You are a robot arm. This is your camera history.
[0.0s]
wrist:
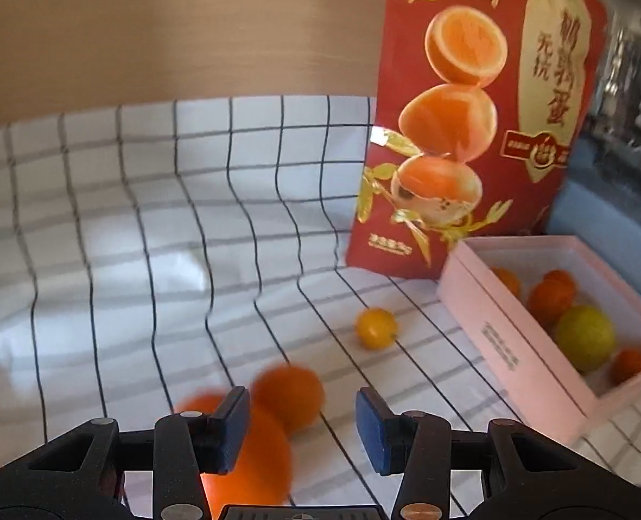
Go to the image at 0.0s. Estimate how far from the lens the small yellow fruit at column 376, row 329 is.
31.4 centimeters.
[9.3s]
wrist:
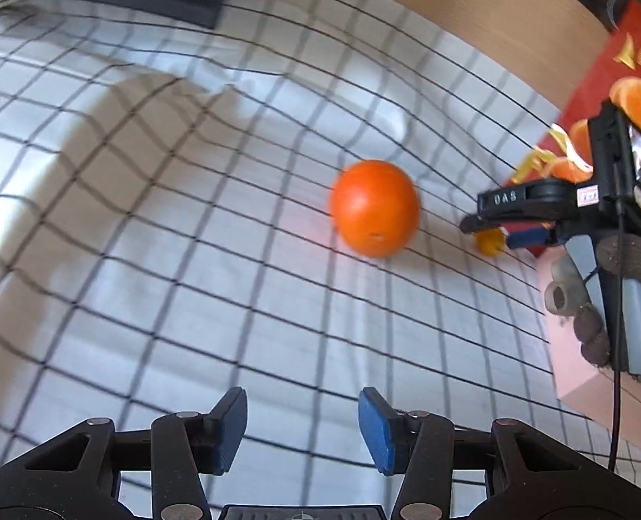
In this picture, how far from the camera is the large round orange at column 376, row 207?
27.3 centimeters.
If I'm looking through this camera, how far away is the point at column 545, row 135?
42.0 centimeters.
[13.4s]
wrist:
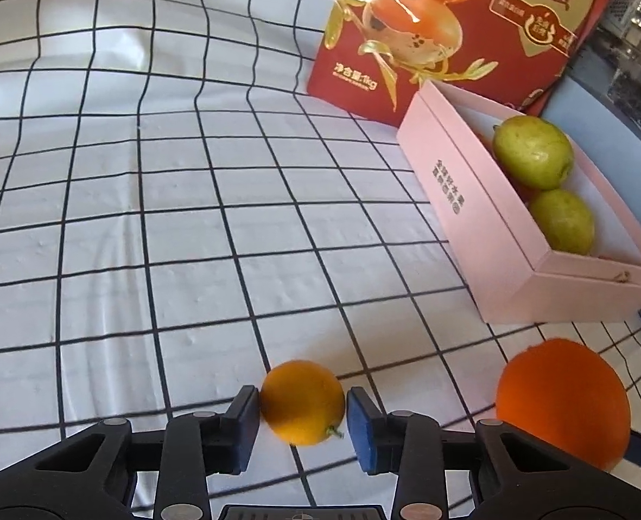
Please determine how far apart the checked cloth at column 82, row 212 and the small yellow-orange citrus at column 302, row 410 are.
17.2 centimeters.
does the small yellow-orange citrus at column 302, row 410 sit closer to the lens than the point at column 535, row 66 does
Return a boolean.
True
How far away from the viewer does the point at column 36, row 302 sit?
16.3 centimeters.
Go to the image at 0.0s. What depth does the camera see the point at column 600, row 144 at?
43.8 centimeters.
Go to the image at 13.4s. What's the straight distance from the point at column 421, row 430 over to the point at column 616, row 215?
36.2 centimeters.
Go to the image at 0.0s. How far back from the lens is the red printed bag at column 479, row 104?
31.7 centimeters.
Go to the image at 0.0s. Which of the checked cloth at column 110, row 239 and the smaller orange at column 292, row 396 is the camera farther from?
The checked cloth.
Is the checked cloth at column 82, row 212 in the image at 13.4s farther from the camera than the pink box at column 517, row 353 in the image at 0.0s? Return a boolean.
False
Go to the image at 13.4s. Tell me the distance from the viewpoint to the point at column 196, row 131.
28.5 centimeters.
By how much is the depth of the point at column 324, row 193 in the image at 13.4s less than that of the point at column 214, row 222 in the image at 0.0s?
4.9 centimeters.
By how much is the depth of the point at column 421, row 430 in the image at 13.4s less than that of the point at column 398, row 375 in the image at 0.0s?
21.8 centimeters.
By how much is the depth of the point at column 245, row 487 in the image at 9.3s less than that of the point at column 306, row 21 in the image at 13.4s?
19.1 centimeters.
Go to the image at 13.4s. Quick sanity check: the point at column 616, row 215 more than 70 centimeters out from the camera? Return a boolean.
False
